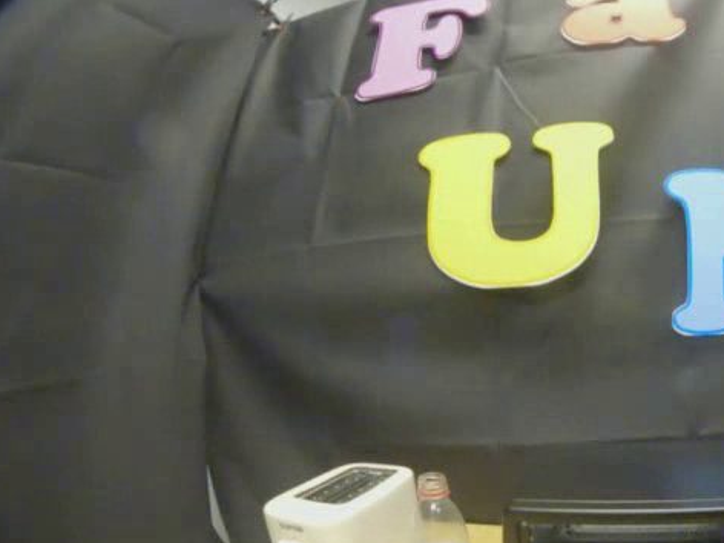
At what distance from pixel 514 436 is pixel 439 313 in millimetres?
280

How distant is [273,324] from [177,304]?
0.215 meters

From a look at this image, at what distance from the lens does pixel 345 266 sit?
96.7cm

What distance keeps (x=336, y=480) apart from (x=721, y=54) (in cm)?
112.4

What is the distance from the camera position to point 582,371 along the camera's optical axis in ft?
2.398

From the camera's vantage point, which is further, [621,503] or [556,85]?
[556,85]

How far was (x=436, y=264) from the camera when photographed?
2.886ft

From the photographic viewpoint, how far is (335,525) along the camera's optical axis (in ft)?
1.666

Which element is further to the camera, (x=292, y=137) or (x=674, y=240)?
(x=292, y=137)

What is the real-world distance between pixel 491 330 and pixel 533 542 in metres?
0.458

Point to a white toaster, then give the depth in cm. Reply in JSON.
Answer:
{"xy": [341, 537], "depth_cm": 50.8}

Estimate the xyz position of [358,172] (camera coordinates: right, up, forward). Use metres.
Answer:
(-0.021, 0.232, 1.022)

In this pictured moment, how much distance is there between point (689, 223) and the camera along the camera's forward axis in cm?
69.0

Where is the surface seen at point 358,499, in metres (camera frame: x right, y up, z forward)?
(-0.025, -0.318, 0.567)

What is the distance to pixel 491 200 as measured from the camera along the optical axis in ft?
2.854

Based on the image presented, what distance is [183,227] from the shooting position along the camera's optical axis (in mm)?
987

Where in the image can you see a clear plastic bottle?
(442, 536)

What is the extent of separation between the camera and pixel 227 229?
1.093m

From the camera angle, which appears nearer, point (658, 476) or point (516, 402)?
point (658, 476)
